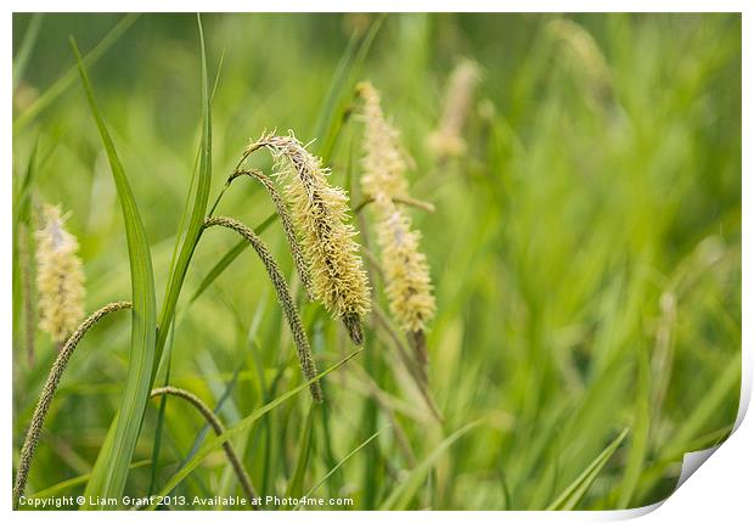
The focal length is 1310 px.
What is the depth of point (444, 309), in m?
0.89
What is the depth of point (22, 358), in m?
0.80
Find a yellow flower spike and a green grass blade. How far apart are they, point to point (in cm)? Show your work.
Yellow flower spike: pixel (321, 230), depth ≈ 60.6 cm
Green grass blade: pixel (140, 327), depth ≈ 63.1 cm
Difference in the image plane ≈ 10.0 cm
Depth difference = 63.1 − 60.6 = 2.5 cm
Straight-line distance = √(difference in the image plane² + depth difference²) = √(10.0² + 2.5²) = 10.3 cm
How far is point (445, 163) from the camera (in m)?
0.94
